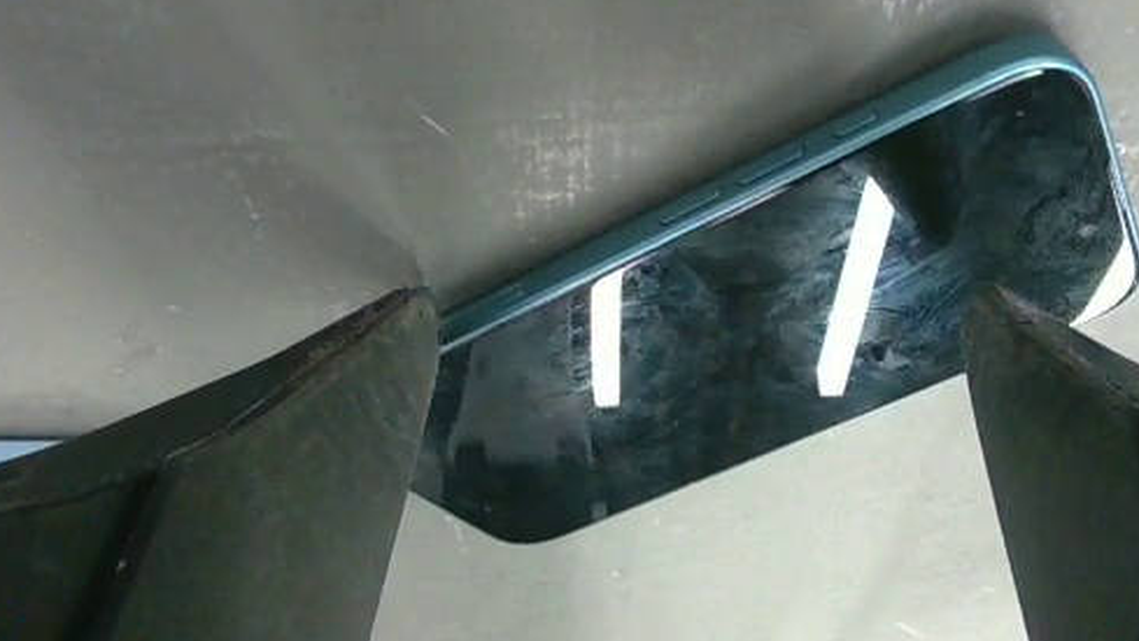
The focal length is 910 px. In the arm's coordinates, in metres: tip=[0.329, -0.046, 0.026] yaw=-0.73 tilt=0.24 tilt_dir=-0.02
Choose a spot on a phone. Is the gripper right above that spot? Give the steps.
Phone: at (783, 299)
Going straight down, the gripper lands at: (689, 284)
Error right in the picture ≈ 0.017 m
Error up in the picture ≈ -0.007 m
Picture right, in the arm's axes = (cos(yaw), sin(yaw)) = (cos(-0.73), sin(-0.73)) = (0.745, -0.667)
Picture up, in the arm's axes = (-sin(yaw), cos(yaw)) = (0.667, 0.745)
Move = error right × picture right + error up × picture up = 0.017 × (0.745, -0.667) + (-0.007) × (0.667, 0.745) = (0.008, -0.017) m
Target = tip + move = (0.329, -0.046) + (0.008, -0.017) = (0.337, -0.063) m
Distance to move = √(0.008² + (-0.017)²) = 0.019 m
Lined up (within 0.02 m)? 0.019 < 0.02, so yes
